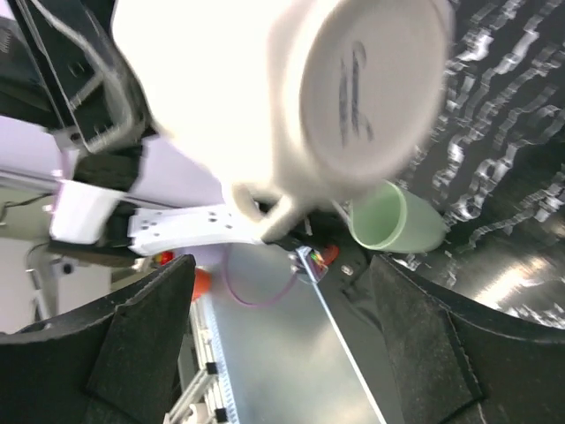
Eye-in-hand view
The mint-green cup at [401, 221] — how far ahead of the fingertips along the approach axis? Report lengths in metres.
The mint-green cup at [401, 221] is 0.147 metres ahead.
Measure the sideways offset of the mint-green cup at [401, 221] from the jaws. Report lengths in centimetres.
From here, 12.3 centimetres right.
